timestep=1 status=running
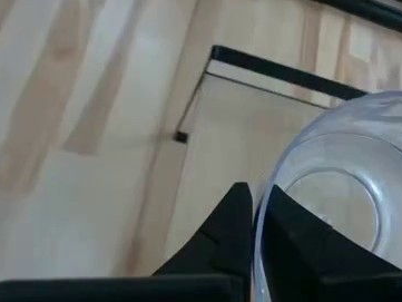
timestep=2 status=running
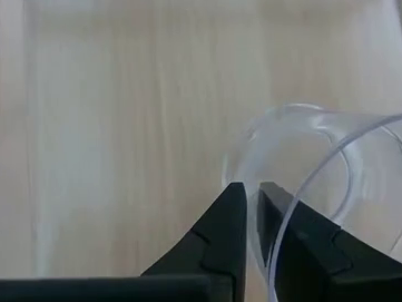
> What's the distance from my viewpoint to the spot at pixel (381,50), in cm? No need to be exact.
~19 centimeters
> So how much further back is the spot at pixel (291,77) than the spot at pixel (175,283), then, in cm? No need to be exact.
~15 centimeters
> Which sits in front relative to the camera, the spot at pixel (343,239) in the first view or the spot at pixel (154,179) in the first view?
The spot at pixel (343,239) in the first view
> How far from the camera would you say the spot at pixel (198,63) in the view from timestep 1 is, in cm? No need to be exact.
~42 centimeters
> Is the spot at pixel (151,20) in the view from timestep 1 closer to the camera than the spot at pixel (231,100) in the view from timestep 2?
No
